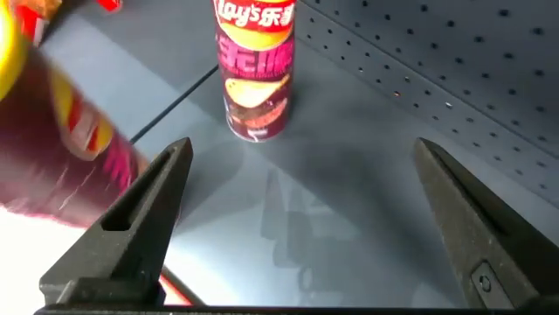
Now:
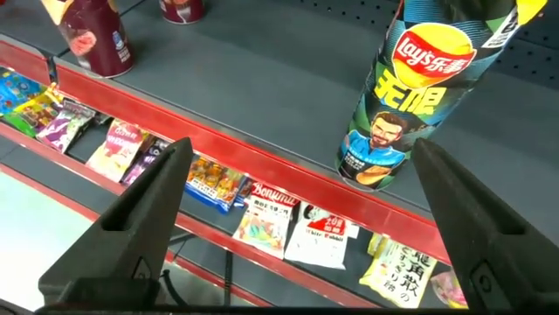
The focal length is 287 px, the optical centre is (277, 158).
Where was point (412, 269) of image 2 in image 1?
out of view
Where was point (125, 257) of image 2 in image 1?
on the gripper
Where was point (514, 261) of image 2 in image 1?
on the gripper
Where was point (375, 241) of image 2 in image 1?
out of view
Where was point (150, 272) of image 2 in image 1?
on the gripper
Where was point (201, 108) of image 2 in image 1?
out of view
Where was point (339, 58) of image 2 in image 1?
hidden
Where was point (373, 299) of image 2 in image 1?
out of view
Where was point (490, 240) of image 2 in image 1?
on the gripper
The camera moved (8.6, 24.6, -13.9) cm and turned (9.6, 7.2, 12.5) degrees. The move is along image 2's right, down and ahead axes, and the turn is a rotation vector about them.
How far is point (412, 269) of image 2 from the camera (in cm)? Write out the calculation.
Same point in image 1: out of view, so can't triangulate
Depth by eye ≈ 64.5 cm
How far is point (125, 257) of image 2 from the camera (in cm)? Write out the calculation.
Same point in image 1: it moves with the camera, so can't triangulate
Depth by eye ≈ 7.2 cm
